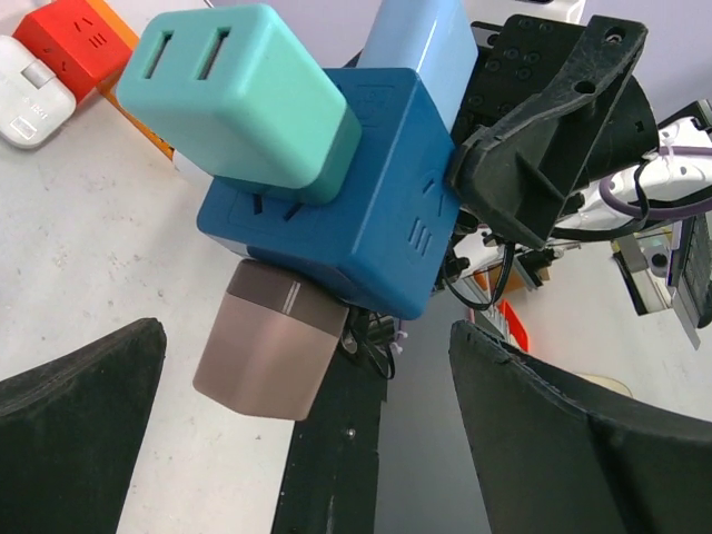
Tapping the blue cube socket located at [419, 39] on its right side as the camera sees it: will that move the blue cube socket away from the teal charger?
No

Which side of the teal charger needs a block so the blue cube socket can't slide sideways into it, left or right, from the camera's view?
Right

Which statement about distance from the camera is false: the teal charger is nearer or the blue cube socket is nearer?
The blue cube socket is nearer

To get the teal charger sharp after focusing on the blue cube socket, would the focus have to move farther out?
No

